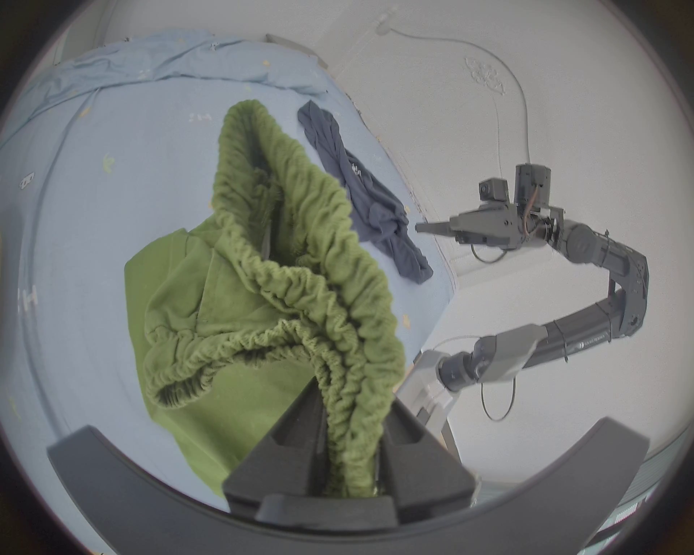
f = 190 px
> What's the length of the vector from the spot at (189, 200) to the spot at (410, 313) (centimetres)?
I get 50.9 cm.
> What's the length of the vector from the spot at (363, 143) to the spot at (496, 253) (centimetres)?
I get 67.4 cm.
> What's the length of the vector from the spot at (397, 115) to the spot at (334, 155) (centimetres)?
I get 55.1 cm.
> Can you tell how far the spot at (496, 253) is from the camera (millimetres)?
It's 613 mm away.
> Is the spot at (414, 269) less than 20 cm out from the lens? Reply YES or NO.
NO
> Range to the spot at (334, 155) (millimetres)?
Roughly 444 mm.
